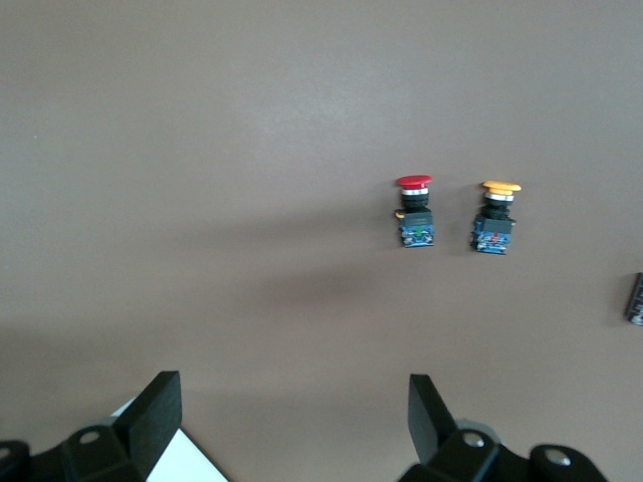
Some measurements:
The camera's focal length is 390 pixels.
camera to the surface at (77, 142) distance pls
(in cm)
44.2 centimeters
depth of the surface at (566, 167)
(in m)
0.444 meters
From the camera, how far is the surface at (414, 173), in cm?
44.6 centimeters
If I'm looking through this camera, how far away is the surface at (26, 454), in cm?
11.5 centimeters
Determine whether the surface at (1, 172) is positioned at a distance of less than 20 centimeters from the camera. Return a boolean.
false
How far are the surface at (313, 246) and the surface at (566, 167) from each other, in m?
0.305 meters
